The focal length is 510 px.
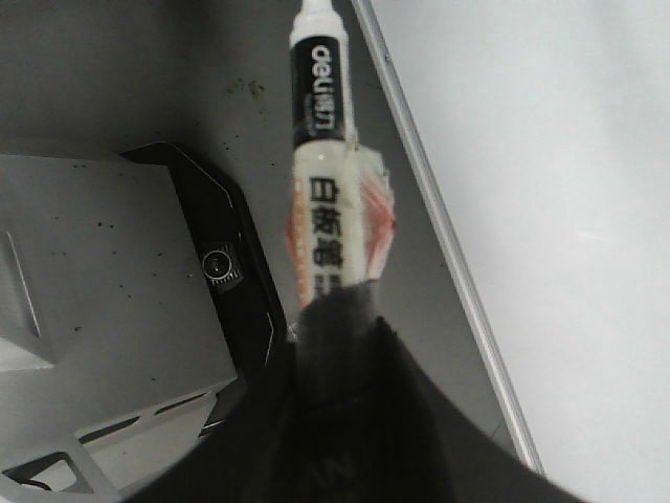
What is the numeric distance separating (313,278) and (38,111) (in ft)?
3.843

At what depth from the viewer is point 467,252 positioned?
385 mm

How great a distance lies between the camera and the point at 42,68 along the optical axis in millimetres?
1091

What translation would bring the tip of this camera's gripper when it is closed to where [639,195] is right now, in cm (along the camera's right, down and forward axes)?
(16.3, -5.6, 16.4)

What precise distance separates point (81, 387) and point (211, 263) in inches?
15.22

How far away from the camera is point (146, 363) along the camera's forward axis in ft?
2.101

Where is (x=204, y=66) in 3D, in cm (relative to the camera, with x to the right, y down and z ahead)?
(-27.5, -37.4, 112.2)

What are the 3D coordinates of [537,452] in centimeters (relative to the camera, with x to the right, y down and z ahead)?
(14.9, 15.4, 37.7)

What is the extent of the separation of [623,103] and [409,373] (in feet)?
0.825

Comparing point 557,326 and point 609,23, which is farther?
point 557,326

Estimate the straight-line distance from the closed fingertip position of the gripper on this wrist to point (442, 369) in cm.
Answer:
101.0

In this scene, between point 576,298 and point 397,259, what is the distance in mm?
764

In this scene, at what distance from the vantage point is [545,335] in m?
0.349

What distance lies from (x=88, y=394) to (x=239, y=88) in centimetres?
76.4

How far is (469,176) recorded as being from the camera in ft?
1.212

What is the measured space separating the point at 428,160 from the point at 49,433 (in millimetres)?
417

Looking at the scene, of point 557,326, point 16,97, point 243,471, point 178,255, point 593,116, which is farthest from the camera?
point 16,97

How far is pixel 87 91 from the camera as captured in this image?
1096 mm

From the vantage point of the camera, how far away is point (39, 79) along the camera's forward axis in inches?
42.80

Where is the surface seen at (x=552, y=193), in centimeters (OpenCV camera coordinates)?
(13.6, -2.9, 32.1)

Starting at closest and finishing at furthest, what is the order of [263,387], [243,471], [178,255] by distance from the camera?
1. [243,471]
2. [263,387]
3. [178,255]

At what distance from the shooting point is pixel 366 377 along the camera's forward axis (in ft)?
0.308

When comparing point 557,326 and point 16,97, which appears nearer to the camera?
point 557,326

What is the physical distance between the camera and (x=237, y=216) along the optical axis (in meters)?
1.001

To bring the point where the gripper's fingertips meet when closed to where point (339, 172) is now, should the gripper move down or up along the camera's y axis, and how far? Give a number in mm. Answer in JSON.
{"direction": "up", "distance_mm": 47}

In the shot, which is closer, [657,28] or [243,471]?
[243,471]

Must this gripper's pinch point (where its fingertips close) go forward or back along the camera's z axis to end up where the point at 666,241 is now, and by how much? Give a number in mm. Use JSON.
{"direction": "forward", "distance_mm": 158}
